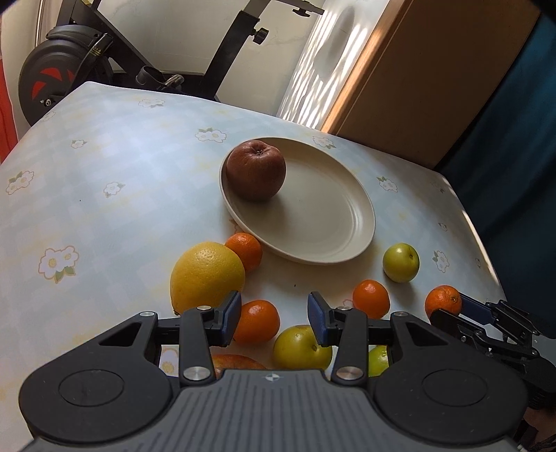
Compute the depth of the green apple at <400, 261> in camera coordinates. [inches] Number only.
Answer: 10.8
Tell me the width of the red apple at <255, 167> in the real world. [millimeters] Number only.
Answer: 63
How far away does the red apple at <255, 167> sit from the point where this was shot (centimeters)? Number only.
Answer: 25.2
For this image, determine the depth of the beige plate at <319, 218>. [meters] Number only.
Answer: 0.313
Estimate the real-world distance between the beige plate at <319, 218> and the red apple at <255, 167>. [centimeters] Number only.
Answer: 10.6
